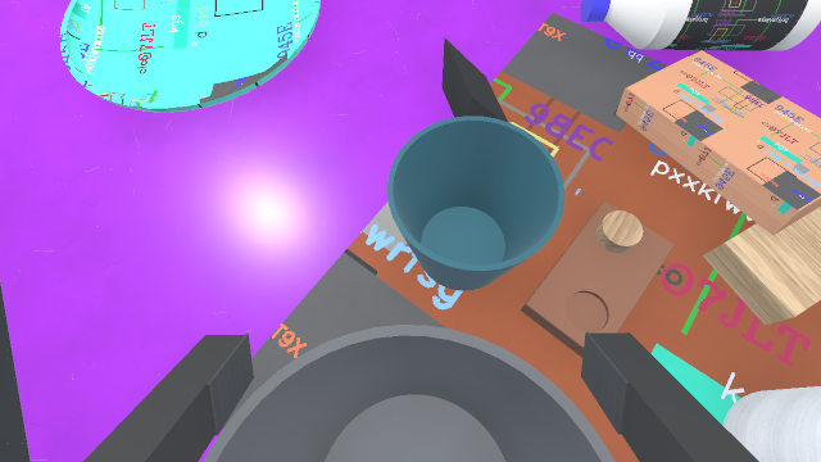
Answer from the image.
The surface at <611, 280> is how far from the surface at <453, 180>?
12 cm
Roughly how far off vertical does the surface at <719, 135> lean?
79 deg
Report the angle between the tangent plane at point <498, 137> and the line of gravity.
10 deg
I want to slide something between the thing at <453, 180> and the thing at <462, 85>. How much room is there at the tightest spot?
5 cm
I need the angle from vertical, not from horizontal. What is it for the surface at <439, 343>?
8 deg
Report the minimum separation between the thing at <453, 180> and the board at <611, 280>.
2 cm
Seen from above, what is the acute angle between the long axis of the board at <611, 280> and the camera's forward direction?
45 deg
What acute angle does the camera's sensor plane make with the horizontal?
24 deg
